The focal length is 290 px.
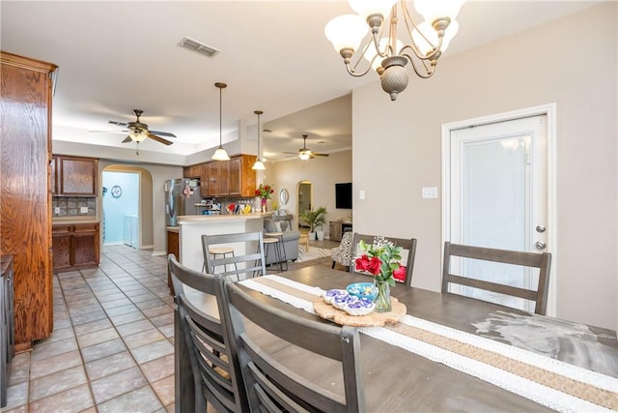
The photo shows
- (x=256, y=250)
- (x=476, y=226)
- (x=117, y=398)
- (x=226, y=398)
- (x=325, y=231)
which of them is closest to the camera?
(x=226, y=398)

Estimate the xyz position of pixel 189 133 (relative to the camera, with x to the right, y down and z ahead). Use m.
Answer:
(-2.68, -1.63, 6.58)

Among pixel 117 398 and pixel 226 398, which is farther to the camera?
pixel 117 398

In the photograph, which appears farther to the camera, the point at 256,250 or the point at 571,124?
the point at 256,250

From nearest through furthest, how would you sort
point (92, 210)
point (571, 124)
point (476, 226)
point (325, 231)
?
point (571, 124) → point (476, 226) → point (92, 210) → point (325, 231)

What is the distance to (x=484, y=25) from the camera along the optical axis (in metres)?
2.43

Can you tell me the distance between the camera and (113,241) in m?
9.07

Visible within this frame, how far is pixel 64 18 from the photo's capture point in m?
2.35

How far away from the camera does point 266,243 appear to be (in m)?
5.27

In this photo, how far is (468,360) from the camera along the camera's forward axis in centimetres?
94

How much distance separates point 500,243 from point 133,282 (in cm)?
494

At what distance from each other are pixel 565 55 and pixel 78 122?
7107 millimetres

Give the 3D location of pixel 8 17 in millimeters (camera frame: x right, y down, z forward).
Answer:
(-2387, -1495, 2324)

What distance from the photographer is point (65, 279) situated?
4879 millimetres

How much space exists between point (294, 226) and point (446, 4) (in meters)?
9.27

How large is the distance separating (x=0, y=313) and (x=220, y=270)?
2.45m

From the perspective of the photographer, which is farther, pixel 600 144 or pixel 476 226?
pixel 476 226

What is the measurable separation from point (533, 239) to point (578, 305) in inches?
22.0

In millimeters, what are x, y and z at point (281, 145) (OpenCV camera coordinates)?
(-801, -1771, 8523)

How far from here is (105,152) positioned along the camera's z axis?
6.08m

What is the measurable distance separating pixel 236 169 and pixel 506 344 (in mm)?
5351

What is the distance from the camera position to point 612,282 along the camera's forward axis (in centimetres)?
211

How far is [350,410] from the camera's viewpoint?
0.56m
